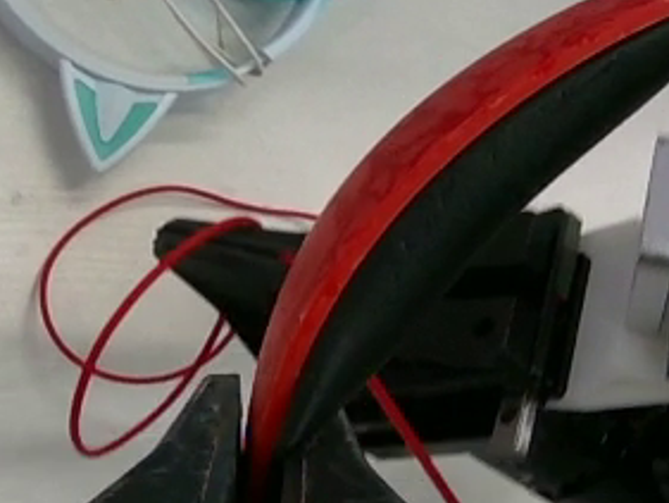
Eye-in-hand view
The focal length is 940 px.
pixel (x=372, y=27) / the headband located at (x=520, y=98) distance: 0.43 m
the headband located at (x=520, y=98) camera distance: 0.11 m
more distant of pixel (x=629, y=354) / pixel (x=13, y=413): Pixel (x=13, y=413)
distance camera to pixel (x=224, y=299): 0.31 m
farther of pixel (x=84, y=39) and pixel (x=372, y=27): Pixel (x=372, y=27)
